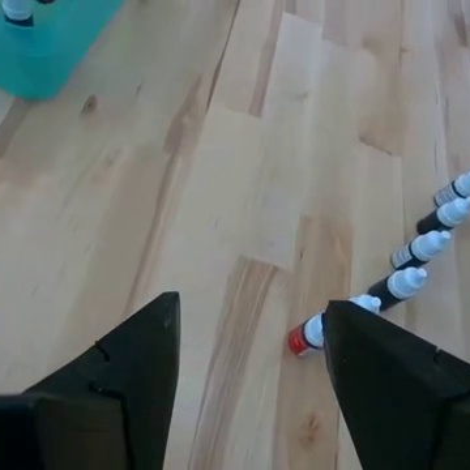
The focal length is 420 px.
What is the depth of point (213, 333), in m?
0.256
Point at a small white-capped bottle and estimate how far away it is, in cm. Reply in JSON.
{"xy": [451, 214], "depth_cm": 30.7}
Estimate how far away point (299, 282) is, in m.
0.287
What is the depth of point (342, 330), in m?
0.093
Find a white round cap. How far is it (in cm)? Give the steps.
Pixel: (406, 281)
Opposite edges: (390, 288), (426, 276)
Size in the image = √((426 - 390)² + (288 - 276)²) = 38 px
Real size ≈ 2.2 cm
Depth = focal length · real size / size in the image = 420 · 2.2 / 38 = 24.3 cm
